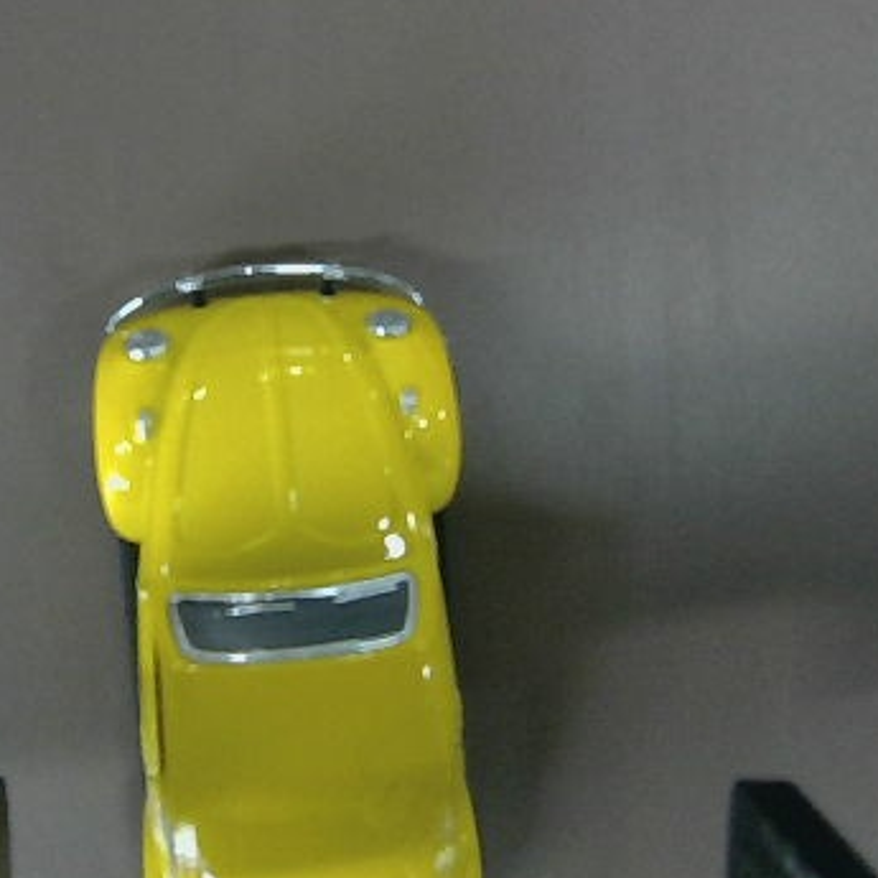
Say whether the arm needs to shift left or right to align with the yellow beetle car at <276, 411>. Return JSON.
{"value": "left"}
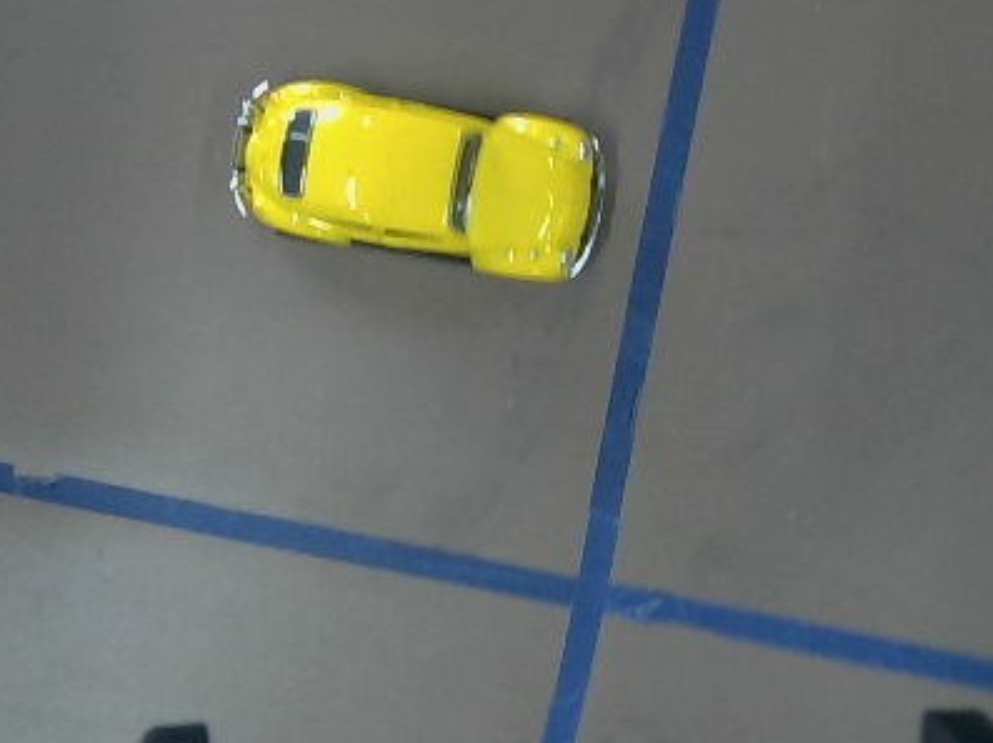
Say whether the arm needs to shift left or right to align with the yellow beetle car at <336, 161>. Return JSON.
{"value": "left"}
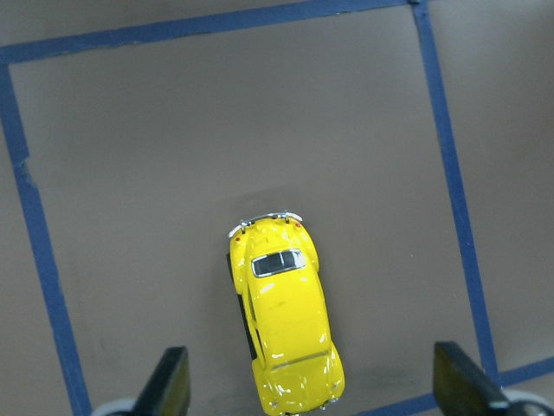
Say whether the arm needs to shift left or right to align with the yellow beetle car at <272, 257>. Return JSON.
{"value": "left"}
